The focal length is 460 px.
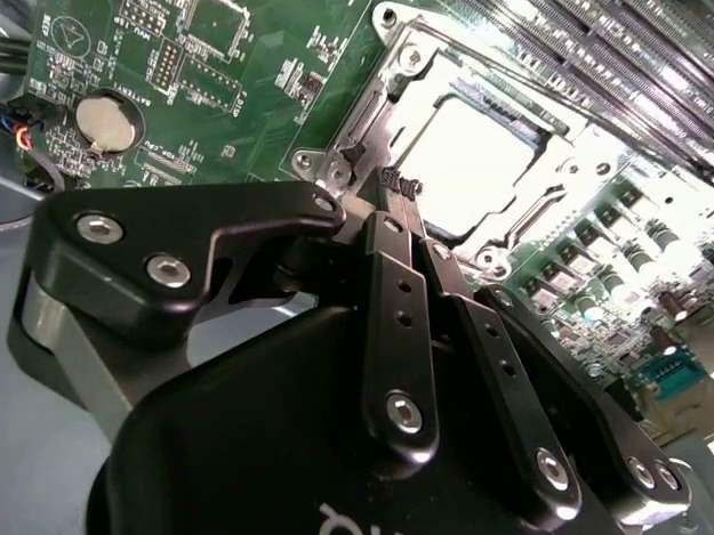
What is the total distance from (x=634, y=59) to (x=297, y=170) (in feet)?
0.382

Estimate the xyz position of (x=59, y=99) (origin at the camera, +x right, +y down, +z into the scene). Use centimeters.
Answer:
(-10.4, -5.9, 15.6)

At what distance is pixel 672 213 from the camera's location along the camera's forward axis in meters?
0.175

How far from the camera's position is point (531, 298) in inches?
7.60

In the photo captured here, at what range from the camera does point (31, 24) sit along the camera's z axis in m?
0.152

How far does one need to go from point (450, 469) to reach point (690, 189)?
160 millimetres

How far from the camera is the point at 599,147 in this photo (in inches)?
6.26

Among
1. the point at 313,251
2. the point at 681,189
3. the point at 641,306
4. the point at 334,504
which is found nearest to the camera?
the point at 334,504

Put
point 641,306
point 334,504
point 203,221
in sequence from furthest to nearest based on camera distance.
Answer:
point 641,306 → point 203,221 → point 334,504

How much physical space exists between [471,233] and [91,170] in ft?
0.486

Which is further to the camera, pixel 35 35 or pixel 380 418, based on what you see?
pixel 35 35

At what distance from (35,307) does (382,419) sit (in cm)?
6.0

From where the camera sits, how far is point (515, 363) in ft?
0.308

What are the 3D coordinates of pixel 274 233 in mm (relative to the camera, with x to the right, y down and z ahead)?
(-19, -8, 103)

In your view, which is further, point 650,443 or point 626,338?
point 626,338

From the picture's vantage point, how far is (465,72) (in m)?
0.143

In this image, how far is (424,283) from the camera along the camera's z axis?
10.4 cm

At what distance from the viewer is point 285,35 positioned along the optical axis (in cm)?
14.2

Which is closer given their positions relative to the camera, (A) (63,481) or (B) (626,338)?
(B) (626,338)

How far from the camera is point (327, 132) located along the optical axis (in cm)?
16.0

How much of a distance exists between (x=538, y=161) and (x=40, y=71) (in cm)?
17.3

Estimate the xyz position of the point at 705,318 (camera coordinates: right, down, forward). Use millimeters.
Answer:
(154, 23, 199)

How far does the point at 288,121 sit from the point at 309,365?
10.7cm
